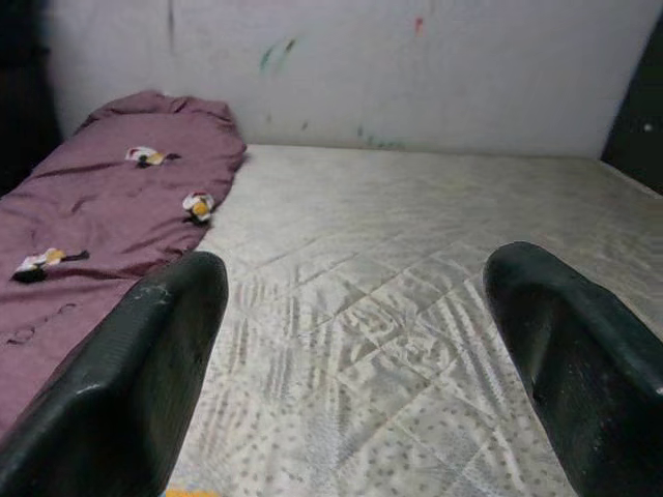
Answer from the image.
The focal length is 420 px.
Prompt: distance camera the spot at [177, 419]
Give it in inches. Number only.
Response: 3.0

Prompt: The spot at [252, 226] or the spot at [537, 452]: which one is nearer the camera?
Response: spot at [537, 452]

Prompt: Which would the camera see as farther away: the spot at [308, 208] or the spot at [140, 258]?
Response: spot at [308, 208]

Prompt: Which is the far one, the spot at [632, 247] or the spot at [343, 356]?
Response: spot at [632, 247]

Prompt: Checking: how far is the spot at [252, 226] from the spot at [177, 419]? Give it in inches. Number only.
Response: 33.3

